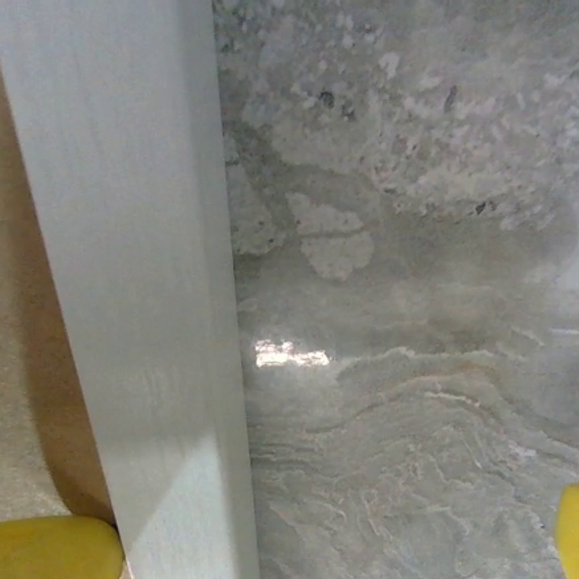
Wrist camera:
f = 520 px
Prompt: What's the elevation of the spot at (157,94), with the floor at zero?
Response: ~23mm.

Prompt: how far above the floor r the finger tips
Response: ~16mm.

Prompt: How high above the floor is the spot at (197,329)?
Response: ~23mm.

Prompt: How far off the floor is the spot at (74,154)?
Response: ~24mm.

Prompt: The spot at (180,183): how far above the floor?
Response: ~23mm.

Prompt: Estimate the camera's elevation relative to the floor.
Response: ~82mm.

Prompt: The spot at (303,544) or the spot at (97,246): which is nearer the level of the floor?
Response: The spot at (303,544).

